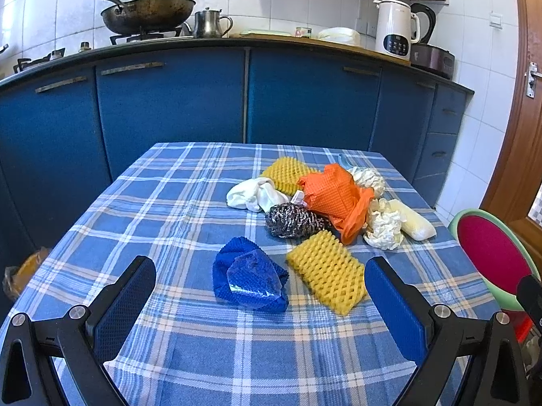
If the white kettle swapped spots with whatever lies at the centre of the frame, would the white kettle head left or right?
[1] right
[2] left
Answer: [2] left
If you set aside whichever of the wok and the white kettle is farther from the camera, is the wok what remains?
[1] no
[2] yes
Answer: [2] yes
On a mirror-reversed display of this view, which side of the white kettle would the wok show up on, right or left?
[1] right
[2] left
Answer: [1] right
